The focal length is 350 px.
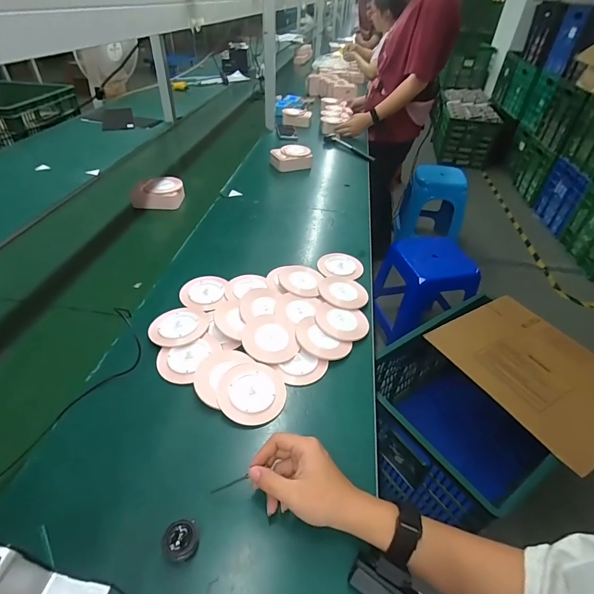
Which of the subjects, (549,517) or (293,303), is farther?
(549,517)

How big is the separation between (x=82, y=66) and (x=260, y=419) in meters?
1.930

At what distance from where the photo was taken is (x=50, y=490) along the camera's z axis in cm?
42.3

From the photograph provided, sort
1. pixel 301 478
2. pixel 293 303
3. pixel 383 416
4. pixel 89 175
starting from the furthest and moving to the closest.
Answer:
pixel 89 175 → pixel 383 416 → pixel 293 303 → pixel 301 478

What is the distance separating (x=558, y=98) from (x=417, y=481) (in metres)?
2.424

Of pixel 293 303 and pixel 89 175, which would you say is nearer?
pixel 293 303

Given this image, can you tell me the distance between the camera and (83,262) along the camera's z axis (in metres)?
0.742

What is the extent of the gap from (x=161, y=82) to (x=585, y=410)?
173.2 cm

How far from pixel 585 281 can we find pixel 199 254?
1.979m

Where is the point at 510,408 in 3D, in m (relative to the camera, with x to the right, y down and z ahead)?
(0.543, 0.282, 0.892)

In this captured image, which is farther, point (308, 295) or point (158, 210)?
point (158, 210)

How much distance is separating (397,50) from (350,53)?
1072mm

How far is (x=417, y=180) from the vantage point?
5.868ft

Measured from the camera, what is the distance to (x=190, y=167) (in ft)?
4.544

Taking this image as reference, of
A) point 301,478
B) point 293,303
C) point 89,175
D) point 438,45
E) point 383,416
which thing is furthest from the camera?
point 438,45

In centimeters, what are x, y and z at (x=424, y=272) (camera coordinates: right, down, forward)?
(47.5, -9.2, 131.1)

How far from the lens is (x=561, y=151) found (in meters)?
2.055

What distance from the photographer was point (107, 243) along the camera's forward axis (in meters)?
0.806

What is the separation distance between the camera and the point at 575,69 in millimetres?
1943

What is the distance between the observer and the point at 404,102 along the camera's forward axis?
4.309 feet

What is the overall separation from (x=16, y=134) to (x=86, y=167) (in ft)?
1.760

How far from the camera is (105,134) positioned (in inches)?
48.94

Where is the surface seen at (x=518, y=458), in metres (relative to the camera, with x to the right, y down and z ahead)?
(0.711, 0.517, 1.125)
